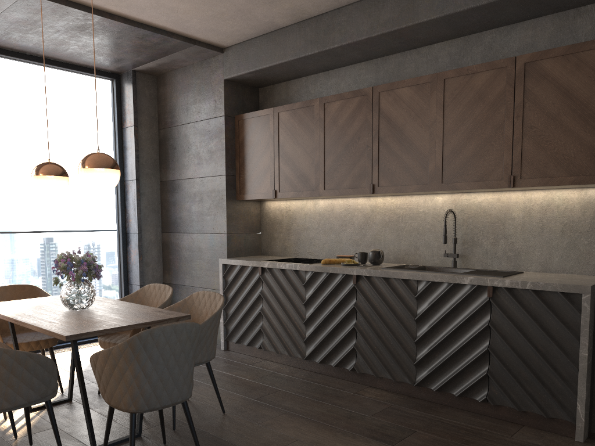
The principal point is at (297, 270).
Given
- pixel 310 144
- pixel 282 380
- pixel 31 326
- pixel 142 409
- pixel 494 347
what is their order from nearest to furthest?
pixel 142 409 → pixel 31 326 → pixel 494 347 → pixel 282 380 → pixel 310 144

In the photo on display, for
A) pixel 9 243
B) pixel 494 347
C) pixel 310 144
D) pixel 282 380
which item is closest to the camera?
pixel 494 347

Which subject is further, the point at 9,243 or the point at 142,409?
the point at 9,243

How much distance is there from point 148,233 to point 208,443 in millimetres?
3440

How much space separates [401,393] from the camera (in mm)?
3953

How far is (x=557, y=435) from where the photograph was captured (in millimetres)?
3197

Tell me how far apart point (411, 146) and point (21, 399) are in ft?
10.2

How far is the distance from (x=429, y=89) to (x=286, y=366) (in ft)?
8.67

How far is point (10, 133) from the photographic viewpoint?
508 cm

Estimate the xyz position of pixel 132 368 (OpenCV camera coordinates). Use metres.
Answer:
(-0.80, 0.48, 2.49)

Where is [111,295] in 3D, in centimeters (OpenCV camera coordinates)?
(-216, 30, 597)

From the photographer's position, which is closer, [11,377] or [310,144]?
[11,377]

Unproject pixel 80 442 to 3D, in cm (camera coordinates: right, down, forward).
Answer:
(-133, 105, 314)

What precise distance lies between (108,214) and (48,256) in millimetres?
828

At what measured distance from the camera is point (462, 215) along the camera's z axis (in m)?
4.10

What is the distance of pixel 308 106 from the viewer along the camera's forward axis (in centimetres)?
464

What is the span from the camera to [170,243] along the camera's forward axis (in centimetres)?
600

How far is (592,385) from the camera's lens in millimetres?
3122

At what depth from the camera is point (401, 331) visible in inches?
154

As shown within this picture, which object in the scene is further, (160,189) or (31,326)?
(160,189)

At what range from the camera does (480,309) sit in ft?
11.4

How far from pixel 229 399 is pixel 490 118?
9.05 ft

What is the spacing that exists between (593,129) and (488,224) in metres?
1.03
